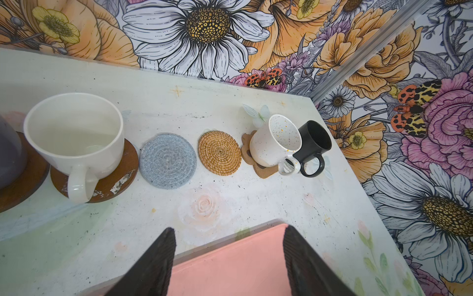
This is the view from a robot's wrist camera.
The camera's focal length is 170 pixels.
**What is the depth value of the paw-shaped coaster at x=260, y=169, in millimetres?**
About 405mm from the camera.

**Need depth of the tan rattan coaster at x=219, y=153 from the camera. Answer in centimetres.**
It's 37.7cm away.

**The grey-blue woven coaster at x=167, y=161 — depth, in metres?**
Maybe 0.315m.

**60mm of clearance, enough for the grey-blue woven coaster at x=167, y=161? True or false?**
False

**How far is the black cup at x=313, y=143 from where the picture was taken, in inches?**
Roughly 15.3in from the viewpoint.

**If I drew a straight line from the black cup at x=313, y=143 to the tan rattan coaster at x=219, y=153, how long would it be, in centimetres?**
They're about 22.2cm apart.

